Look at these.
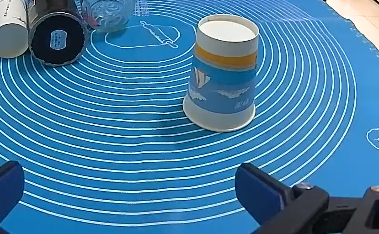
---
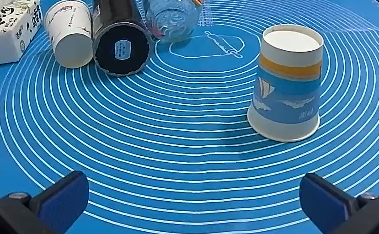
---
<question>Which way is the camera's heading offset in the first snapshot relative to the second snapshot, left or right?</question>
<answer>right</answer>
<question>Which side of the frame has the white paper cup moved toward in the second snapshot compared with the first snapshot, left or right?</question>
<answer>right</answer>
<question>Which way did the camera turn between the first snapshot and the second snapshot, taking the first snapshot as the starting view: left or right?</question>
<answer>left</answer>
